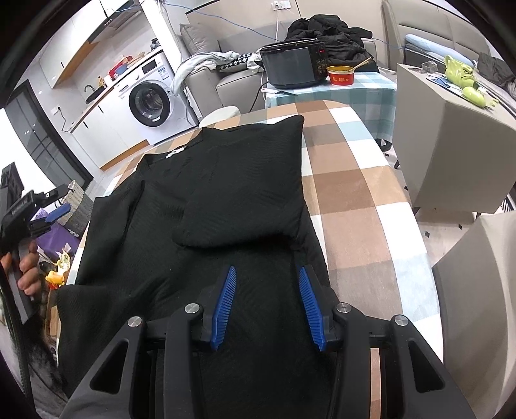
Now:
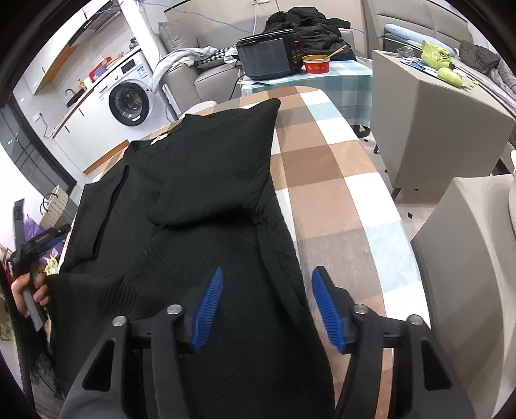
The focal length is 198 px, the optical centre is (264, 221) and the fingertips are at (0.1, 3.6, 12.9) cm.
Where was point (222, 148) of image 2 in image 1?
[251, 164]
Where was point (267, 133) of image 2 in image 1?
[296, 152]
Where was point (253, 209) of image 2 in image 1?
[293, 237]
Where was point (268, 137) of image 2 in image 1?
[297, 157]
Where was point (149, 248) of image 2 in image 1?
[173, 268]
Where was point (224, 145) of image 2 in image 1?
[253, 161]
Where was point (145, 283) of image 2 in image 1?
[169, 305]
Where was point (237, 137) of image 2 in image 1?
[267, 154]
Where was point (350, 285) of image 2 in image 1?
[376, 313]
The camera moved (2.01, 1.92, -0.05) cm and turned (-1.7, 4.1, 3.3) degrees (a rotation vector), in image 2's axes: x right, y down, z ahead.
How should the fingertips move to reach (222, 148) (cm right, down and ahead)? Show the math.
Same point in image 1: (251, 164)
Lens distortion: too large to triangulate
Depth ≈ 27.6 cm
Right of the camera ≈ -6.2 cm
Down from the camera ≈ -11.0 cm
From the fingertips = (right, down, depth) - fingertips = (-6.2, -11.0, 27.6) - (0.1, 3.6, 12.9) = (-6.3, -14.6, 14.7) cm
Would the fingertips close on that exact spot? no
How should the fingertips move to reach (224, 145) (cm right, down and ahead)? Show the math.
Same point in image 1: (253, 161)
Lens distortion: too large to triangulate
Depth ≈ 27.8 cm
Right of the camera ≈ -6.0 cm
Down from the camera ≈ -11.5 cm
From the fingertips = (right, down, depth) - fingertips = (-6.0, -11.5, 27.8) - (0.1, 3.6, 12.9) = (-6.1, -15.1, 14.9) cm
Would the fingertips close on that exact spot? no
